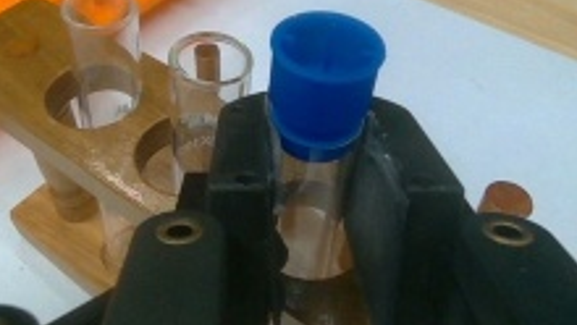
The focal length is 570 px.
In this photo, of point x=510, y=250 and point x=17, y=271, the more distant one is point x=17, y=271.
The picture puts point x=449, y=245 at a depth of 74 millimetres.
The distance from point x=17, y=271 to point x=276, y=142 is 152 millimetres.
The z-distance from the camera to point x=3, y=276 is 192 millimetres.
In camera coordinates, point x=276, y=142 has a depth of 79 millimetres.
